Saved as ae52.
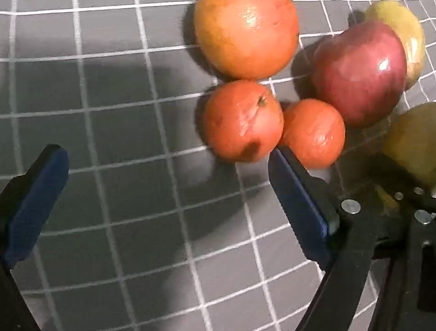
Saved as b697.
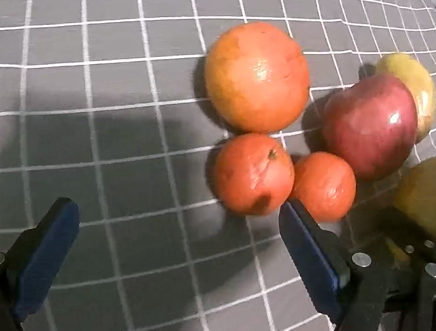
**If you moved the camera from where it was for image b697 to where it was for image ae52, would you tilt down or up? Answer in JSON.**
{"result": "down"}

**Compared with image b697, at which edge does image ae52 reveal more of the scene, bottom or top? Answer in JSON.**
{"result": "bottom"}

